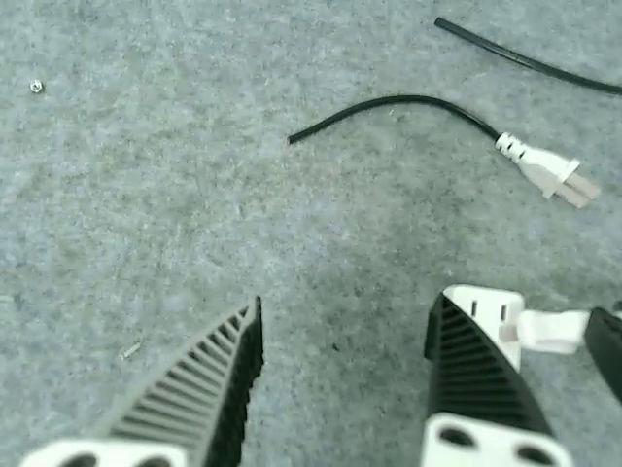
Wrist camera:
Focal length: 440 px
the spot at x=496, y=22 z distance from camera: 8.3 in
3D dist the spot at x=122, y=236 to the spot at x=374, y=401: 4.8 in
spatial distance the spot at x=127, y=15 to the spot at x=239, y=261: 5.0 in
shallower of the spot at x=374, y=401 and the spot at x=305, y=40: the spot at x=374, y=401
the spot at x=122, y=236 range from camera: 7.2 in
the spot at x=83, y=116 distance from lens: 7.7 in
